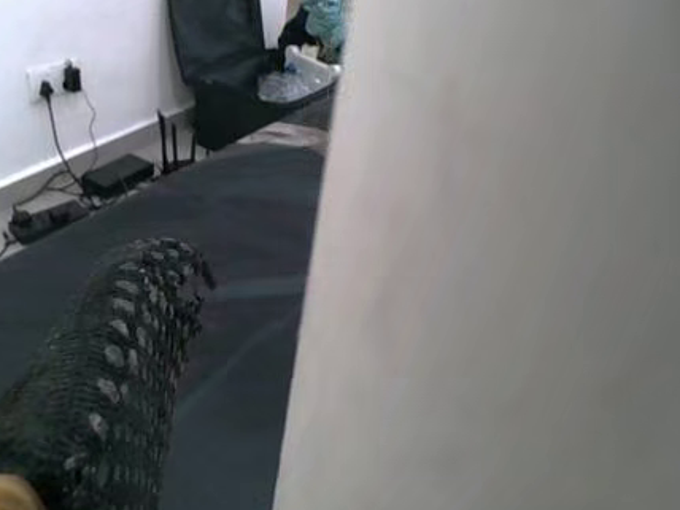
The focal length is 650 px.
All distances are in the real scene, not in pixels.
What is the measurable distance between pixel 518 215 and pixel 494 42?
0.89 inches

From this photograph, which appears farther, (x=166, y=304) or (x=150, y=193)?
(x=150, y=193)

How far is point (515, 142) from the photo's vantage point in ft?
0.243

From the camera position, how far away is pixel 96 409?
0.065 meters

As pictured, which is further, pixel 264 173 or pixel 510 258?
pixel 264 173

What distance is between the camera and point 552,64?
8.0 centimetres

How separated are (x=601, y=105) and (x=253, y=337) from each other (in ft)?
0.864

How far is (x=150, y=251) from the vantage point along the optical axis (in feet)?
0.281

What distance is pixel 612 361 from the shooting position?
8.6 cm

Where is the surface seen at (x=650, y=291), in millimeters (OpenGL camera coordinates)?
(31, -4, -69)

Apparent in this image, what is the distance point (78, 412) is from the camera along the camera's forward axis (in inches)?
2.54

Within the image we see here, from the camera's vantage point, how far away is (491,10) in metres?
0.079

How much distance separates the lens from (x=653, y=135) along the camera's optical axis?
69 mm

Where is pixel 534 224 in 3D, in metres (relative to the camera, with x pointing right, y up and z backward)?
(0.019, 0.003, -0.067)

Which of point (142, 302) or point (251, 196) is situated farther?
point (251, 196)

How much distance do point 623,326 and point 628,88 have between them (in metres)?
0.033

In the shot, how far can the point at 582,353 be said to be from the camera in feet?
0.280

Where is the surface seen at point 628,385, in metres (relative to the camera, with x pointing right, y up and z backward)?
(0.037, -0.017, -0.087)

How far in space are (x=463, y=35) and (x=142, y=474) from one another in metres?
0.063
